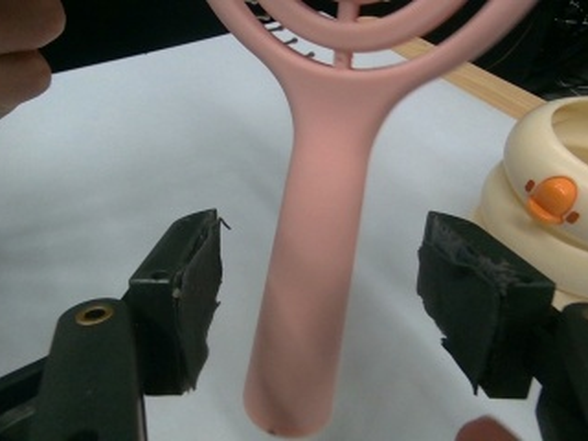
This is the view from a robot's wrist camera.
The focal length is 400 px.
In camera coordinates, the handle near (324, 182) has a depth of 107 mm.
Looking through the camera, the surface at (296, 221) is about 110 mm away.
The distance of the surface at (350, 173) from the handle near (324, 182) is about 7 mm.
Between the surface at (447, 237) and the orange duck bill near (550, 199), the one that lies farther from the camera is the orange duck bill near (550, 199).
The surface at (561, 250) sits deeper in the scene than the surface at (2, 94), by 75 mm.
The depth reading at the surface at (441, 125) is 368 mm.
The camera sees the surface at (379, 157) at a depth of 333 mm.
